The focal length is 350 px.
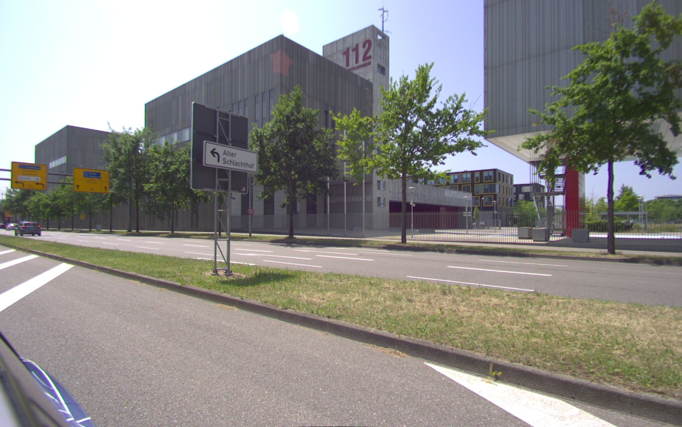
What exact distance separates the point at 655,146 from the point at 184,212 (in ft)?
172

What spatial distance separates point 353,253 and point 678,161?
13.7 metres

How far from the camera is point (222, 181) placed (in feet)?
110

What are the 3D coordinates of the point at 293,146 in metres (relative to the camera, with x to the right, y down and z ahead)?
(-3.37, -5.09, 28.34)

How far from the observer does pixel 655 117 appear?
1646cm

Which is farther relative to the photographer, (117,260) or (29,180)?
(29,180)

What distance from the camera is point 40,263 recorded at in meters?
12.5

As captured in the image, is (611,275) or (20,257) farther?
(20,257)

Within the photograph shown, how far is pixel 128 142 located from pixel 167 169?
9605 mm

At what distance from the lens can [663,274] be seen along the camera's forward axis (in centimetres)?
1008

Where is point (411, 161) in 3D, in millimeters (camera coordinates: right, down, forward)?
(4574, -3011, 21476)

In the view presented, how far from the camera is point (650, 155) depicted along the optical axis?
1390 centimetres

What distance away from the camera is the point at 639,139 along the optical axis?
50.1 feet

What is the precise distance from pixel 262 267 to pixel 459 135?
14.5 metres

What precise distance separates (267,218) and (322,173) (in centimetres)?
1492

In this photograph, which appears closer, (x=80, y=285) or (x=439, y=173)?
(x=80, y=285)

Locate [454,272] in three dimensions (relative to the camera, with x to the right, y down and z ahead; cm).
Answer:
(347, 171, 1034)

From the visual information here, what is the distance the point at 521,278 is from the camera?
9249 mm

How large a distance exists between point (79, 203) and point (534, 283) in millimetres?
71857

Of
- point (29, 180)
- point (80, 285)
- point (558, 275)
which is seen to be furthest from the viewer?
point (29, 180)

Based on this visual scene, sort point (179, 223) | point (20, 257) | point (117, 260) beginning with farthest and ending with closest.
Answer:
point (179, 223), point (20, 257), point (117, 260)

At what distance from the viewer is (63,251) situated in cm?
1524

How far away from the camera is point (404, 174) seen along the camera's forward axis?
21.3 m
